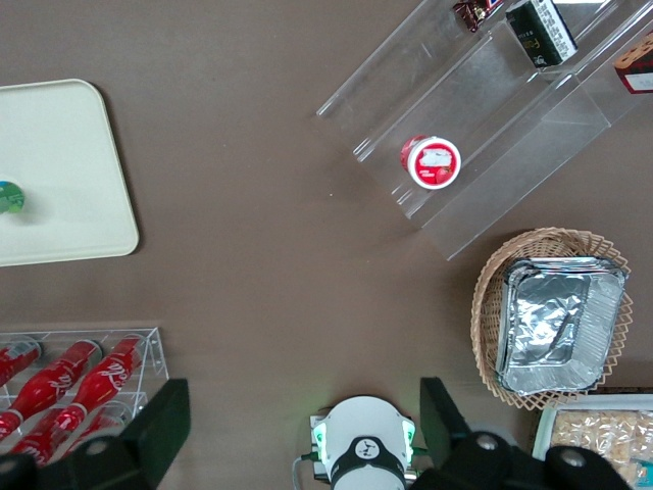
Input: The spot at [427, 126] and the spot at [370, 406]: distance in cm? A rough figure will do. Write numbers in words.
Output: forty-nine centimetres
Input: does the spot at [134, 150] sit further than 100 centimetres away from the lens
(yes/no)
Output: no
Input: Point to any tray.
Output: [60, 174]
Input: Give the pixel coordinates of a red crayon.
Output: no red crayon visible
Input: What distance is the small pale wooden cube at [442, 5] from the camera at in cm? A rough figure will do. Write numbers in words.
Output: not in frame
